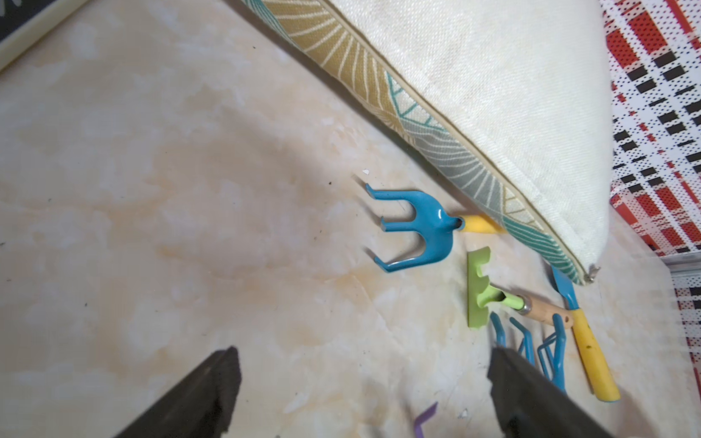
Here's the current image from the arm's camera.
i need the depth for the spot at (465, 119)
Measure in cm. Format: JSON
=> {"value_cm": 18.7}
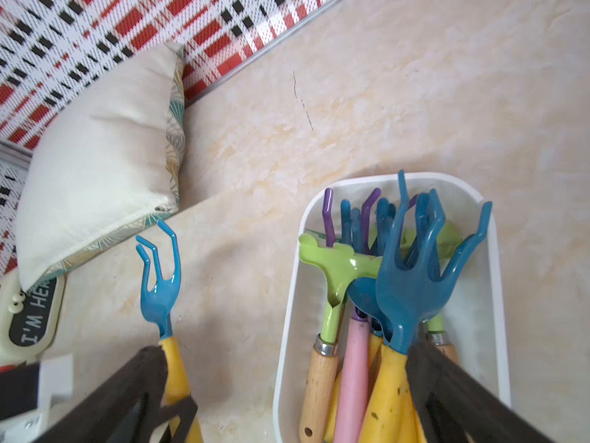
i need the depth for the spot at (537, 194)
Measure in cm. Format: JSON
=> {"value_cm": 25.5}
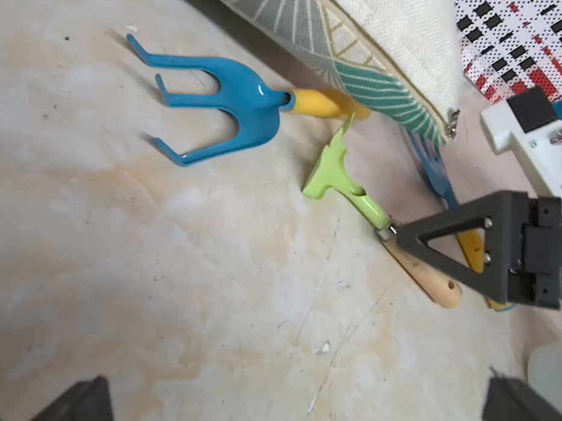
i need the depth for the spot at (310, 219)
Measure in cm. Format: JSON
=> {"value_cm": 29.1}
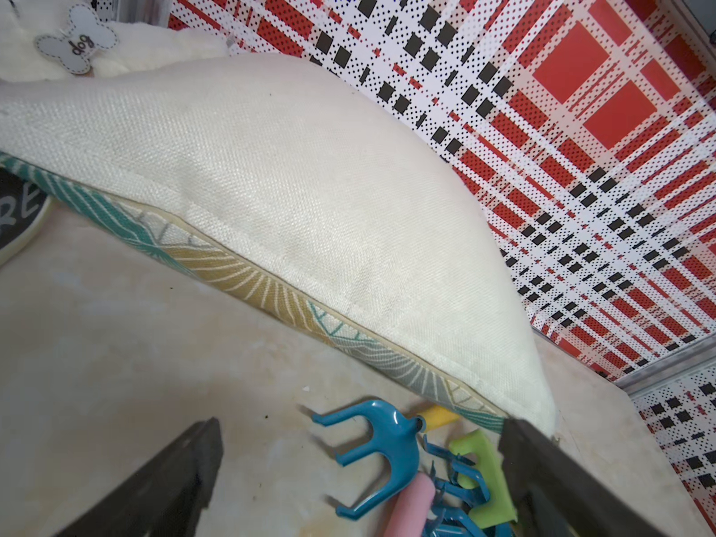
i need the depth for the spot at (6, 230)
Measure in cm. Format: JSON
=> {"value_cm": 18.6}
